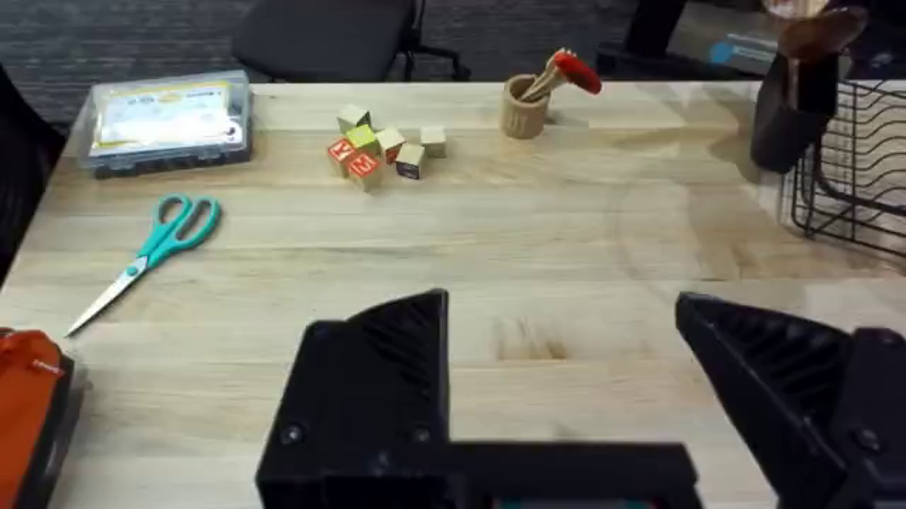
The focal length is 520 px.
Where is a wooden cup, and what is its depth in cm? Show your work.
Pixel: (524, 115)
Opposite edges: (522, 138), (527, 75)
Size in pixels = √((527 - 522)² + (138 - 75)²) = 63 px
True size ≈ 7.8 cm
Distance = focal length × true size / size in pixels = 520 × 7.8 / 63 = 64.4 cm
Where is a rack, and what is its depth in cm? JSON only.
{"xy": [844, 184], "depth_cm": 64.7}
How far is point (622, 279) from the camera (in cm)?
58.4
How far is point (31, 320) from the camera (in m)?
0.561
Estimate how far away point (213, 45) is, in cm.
194.6
